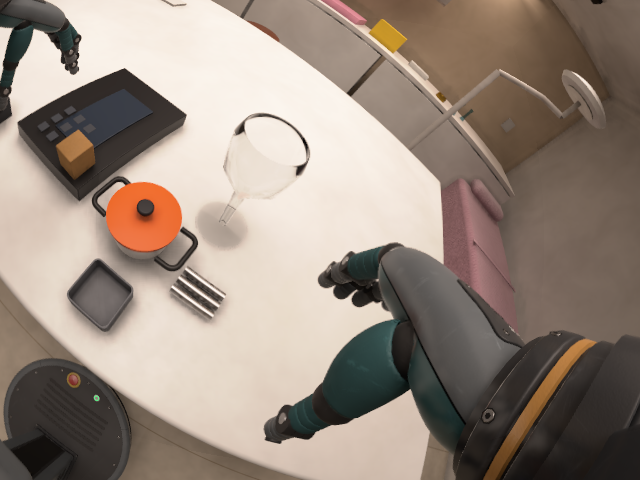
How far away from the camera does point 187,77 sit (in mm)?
664

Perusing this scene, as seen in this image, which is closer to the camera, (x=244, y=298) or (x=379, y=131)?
(x=244, y=298)

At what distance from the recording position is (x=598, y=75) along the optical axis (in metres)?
1.691

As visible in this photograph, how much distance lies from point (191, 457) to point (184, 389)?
2.683ft

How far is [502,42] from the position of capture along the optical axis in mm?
2023

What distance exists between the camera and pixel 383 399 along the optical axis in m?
0.092

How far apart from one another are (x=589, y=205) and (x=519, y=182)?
1.076m

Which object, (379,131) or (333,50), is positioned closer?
(379,131)

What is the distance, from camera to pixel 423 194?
3.848 ft

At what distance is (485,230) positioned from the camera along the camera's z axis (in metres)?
2.026

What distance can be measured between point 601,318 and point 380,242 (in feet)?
5.805

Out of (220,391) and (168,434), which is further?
(168,434)

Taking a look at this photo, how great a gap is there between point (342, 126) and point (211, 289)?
0.828 metres

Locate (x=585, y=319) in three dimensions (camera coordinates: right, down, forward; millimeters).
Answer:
(1780, 533, 1271)

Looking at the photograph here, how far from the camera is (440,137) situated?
2.165m

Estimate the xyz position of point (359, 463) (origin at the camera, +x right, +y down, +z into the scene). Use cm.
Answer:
(7.7, 43.5, 43.3)

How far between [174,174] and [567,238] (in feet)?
8.728

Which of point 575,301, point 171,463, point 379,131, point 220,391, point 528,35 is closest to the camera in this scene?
point 220,391

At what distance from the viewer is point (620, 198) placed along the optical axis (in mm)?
1366

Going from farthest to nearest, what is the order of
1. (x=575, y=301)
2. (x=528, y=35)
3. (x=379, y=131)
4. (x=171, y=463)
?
(x=528, y=35) → (x=575, y=301) → (x=379, y=131) → (x=171, y=463)

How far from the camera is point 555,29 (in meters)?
1.645

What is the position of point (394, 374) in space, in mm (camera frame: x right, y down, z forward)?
(25, 46, 87)

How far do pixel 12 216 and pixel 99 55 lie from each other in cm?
53.6
